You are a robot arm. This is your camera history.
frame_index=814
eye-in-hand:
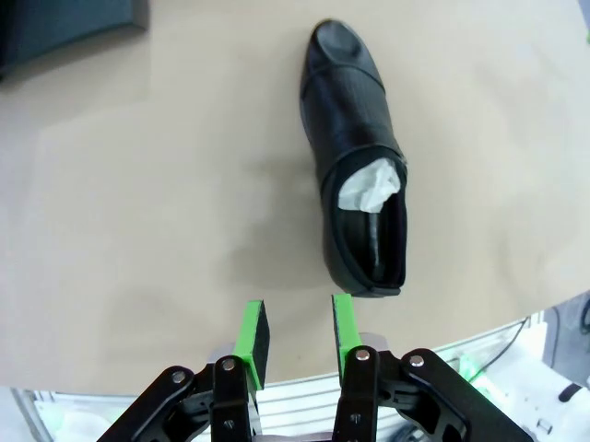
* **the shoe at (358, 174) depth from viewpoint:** 10 inches
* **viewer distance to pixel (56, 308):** 12 inches
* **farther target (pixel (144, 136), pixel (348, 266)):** Pixel (144, 136)
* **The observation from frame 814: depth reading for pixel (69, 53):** 11 inches
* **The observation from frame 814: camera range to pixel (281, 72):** 13 inches
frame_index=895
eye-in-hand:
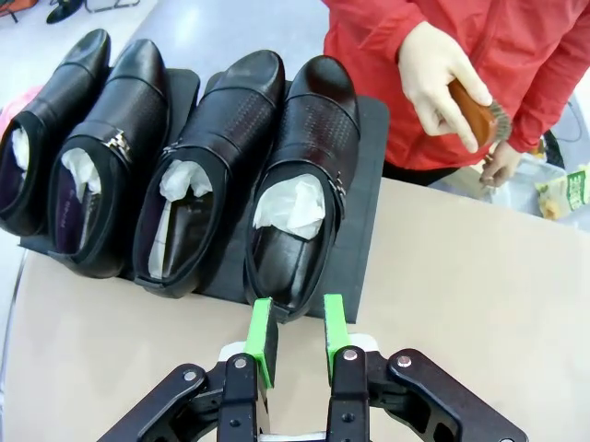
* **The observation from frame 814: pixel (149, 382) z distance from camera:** 13 inches
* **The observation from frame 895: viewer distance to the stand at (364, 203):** 14 inches
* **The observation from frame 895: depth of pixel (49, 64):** 64 inches
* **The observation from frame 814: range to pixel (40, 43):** 9 inches
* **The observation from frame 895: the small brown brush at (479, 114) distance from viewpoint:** 13 inches
